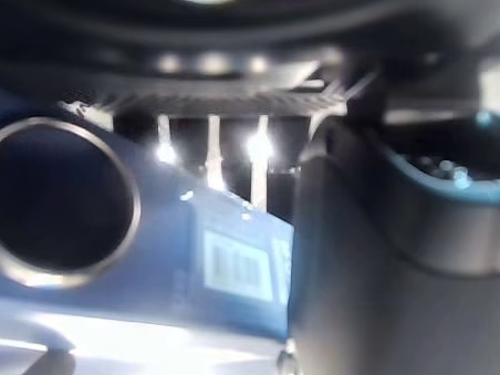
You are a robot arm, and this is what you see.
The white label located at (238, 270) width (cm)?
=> 1.3 centimeters
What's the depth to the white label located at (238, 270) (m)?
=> 0.085 meters
